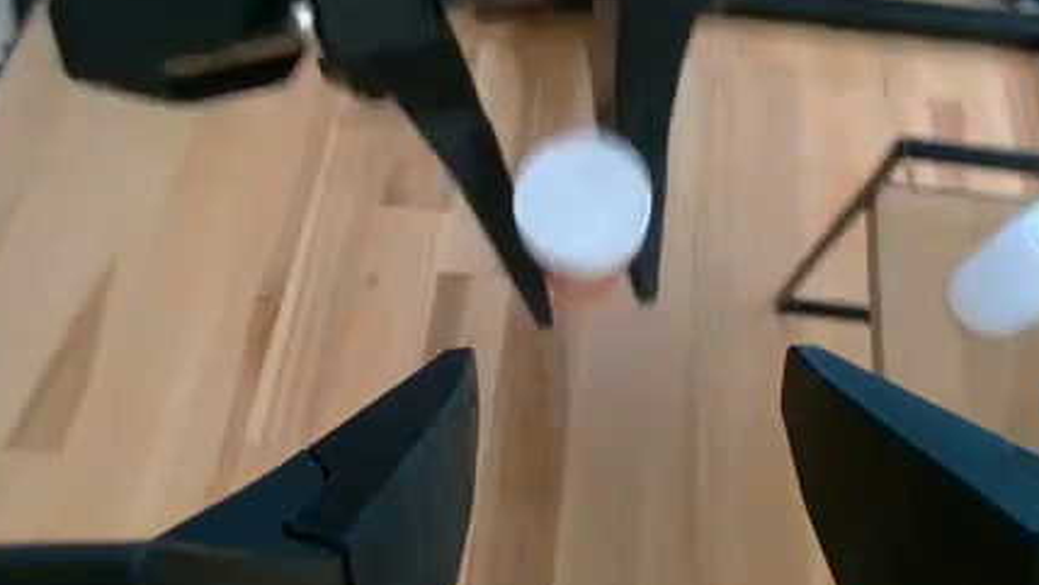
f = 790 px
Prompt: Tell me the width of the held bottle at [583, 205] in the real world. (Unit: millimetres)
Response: 31 mm

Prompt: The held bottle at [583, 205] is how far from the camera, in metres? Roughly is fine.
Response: 0.16 m

